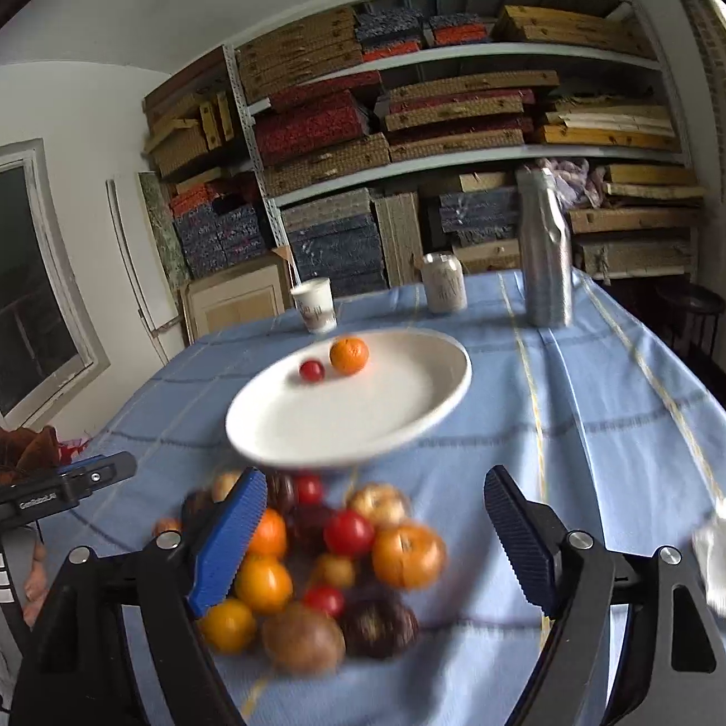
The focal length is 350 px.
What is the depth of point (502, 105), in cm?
89.4
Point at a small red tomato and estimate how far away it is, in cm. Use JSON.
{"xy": [312, 370], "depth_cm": 41.5}
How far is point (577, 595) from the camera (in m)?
0.05
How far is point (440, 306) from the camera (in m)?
0.53
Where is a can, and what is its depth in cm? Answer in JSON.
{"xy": [445, 282], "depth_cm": 50.4}
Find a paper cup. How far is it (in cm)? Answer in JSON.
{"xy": [316, 305], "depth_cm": 57.4}
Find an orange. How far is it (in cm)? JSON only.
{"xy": [348, 355], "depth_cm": 40.4}
